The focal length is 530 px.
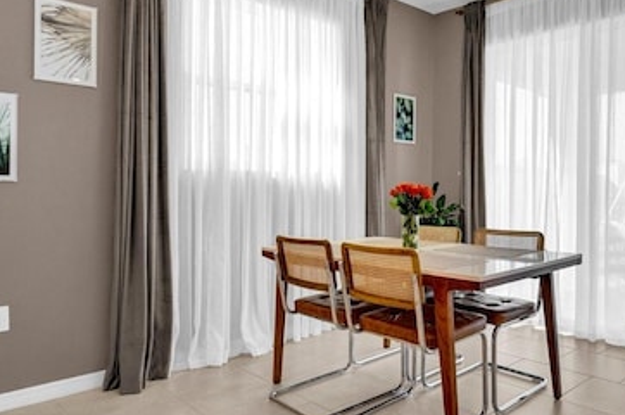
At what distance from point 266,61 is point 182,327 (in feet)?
6.01

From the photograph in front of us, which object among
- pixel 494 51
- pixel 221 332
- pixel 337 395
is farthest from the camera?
pixel 494 51

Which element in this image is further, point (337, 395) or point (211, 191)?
point (211, 191)

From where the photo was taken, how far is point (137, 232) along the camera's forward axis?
3.14 m

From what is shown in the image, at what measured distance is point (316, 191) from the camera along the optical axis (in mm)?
4051

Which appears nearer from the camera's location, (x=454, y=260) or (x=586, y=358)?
(x=454, y=260)

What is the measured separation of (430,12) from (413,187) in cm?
275

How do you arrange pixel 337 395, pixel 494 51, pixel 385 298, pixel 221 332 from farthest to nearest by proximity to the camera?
1. pixel 494 51
2. pixel 221 332
3. pixel 337 395
4. pixel 385 298

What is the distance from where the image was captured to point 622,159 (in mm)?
3414

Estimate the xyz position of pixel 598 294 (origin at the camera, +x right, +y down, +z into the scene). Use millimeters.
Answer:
(2056, 632, 3560)

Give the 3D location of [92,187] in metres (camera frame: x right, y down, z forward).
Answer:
(-1.17, -0.12, 3.15)

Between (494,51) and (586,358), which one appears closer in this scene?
(586,358)

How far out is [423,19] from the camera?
4.78 meters

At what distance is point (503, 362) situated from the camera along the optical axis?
3.26 meters

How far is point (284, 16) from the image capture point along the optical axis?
382cm

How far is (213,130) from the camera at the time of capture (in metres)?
3.52

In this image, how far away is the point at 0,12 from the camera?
2.86 m

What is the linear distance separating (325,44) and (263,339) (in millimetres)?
2207

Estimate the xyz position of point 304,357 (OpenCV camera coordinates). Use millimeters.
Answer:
(-30, 976, 3575)

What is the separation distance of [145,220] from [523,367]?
2.38 m

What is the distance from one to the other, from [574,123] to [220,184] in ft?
8.50

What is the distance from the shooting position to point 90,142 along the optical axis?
3134 mm

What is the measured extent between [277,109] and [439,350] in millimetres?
2227
